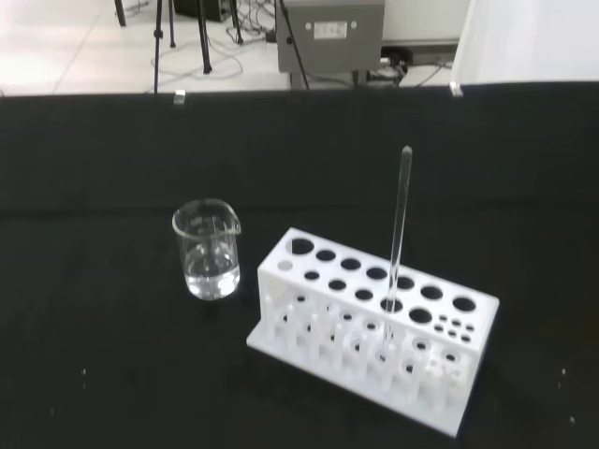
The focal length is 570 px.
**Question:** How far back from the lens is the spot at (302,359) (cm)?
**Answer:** Roughly 59.7 centimeters

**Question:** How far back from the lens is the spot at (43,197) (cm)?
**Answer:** Roughly 81.2 centimeters

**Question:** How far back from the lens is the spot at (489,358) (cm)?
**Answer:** Roughly 60.3 centimeters

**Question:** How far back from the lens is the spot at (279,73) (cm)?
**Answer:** Roughly 274.7 centimeters

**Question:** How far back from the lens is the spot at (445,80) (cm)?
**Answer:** Roughly 272.4 centimeters

